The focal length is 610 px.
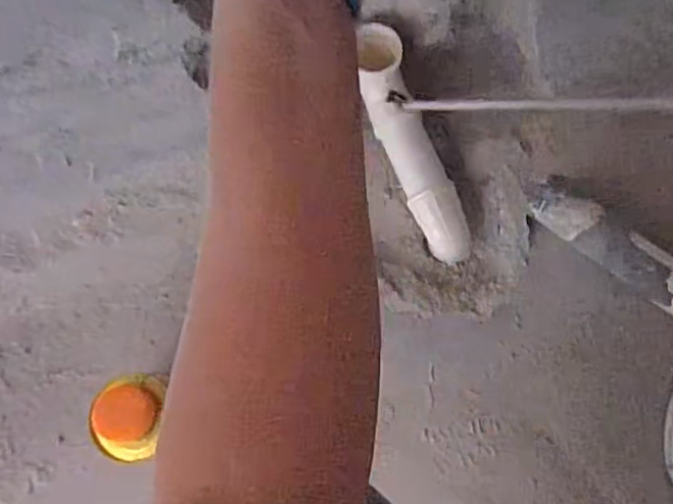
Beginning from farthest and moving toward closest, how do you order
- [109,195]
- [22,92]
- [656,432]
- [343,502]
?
[109,195], [656,432], [22,92], [343,502]

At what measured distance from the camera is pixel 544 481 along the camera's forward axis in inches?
24.13

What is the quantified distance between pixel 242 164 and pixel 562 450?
1.649 feet

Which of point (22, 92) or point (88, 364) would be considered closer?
point (22, 92)

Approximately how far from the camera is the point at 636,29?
2.094 feet

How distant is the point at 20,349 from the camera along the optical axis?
0.73m

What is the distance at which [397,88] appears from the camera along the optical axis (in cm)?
63.9

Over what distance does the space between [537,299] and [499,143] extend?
0.577 ft

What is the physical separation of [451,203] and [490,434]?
0.816 ft

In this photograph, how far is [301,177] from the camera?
280mm

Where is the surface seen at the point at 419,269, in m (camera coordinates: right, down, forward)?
(0.094, 0.020, 0.679)

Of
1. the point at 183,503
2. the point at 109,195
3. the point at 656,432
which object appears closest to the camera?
the point at 183,503

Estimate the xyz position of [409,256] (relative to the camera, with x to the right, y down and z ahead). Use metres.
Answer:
(0.083, 0.005, 0.688)

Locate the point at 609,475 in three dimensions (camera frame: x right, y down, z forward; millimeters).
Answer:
(282, 233, 602)

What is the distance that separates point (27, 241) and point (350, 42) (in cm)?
52.2

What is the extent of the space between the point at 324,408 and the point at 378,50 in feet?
1.45

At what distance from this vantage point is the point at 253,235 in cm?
27.6

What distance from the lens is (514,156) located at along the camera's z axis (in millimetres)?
648

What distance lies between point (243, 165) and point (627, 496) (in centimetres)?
55.0

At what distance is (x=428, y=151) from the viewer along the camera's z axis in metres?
0.66

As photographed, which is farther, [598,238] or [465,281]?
[465,281]

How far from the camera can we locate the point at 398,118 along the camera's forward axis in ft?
2.13
